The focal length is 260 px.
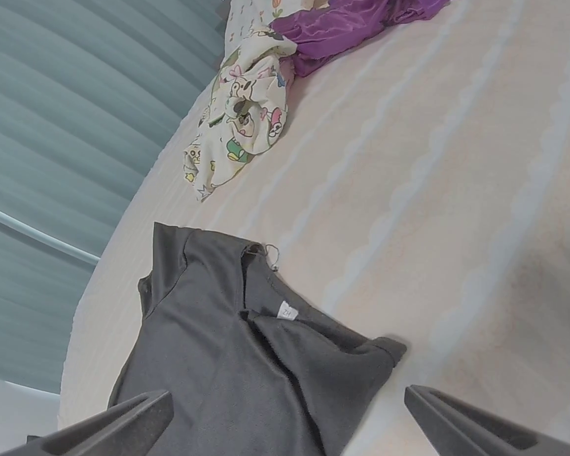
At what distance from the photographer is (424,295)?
0.430 ft

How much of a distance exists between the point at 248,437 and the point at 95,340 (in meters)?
0.69

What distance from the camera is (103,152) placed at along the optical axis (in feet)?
4.23

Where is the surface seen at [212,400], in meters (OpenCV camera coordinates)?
(-0.064, 0.148, 0.186)

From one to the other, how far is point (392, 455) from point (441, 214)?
143 millimetres

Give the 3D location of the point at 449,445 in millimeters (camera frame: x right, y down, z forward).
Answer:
(50, 62, 51)

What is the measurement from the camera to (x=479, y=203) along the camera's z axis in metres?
0.13

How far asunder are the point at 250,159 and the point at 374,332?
0.990 ft

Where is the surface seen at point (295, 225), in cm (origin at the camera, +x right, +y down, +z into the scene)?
(0.9, -0.2, 23.7)

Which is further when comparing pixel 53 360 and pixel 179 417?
pixel 53 360

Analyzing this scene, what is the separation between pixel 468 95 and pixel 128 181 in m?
1.68

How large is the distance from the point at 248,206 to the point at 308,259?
0.436ft

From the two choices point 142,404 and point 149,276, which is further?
point 149,276

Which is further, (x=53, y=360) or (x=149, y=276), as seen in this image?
(x=53, y=360)

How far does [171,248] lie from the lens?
0.37m

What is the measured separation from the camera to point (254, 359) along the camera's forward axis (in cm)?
17.7

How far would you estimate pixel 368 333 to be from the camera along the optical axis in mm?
142

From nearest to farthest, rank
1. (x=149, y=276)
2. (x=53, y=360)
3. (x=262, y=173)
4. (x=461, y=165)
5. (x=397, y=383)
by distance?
(x=397, y=383), (x=461, y=165), (x=262, y=173), (x=149, y=276), (x=53, y=360)

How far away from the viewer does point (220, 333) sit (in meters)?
0.23

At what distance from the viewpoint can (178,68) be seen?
134.0 centimetres

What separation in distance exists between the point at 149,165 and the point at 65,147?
0.51 metres

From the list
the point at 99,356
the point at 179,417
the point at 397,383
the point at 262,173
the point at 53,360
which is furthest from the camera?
the point at 53,360

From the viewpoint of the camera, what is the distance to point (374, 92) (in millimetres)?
259
